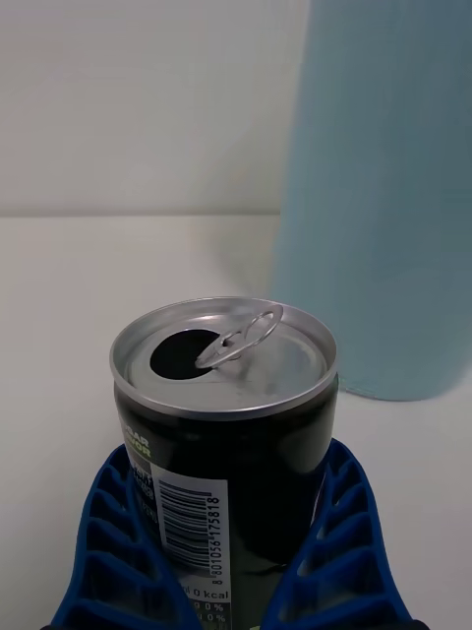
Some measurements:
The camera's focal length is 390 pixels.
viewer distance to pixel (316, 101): 0.180 meters
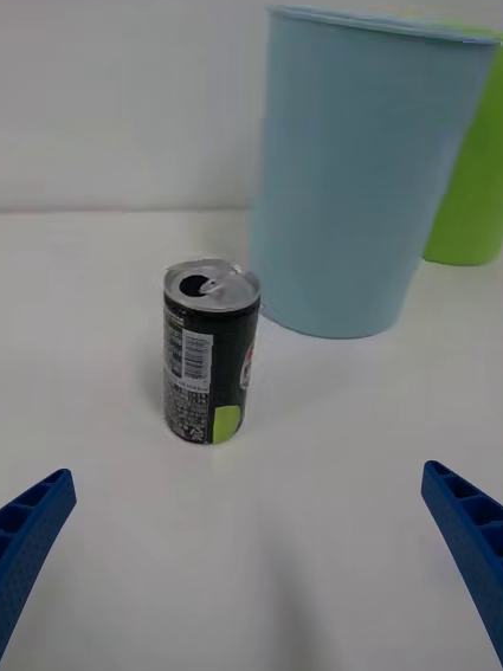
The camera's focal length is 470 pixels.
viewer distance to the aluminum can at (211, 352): 0.247 meters
